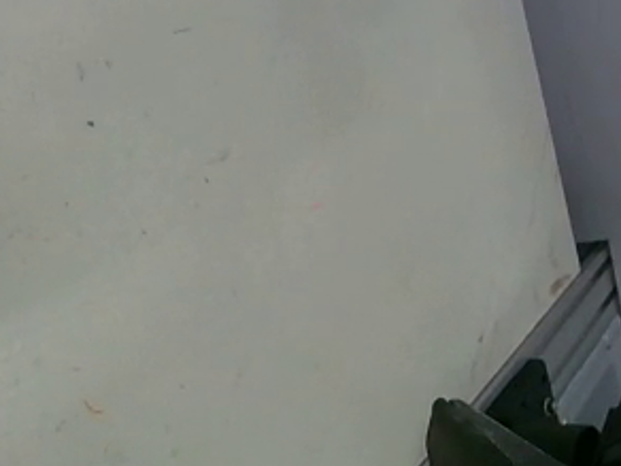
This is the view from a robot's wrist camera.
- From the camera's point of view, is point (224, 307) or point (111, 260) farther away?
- Looks like point (224, 307).
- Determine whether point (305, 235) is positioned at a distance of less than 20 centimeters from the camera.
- no
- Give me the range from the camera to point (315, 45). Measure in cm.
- About 45.0 centimeters from the camera.
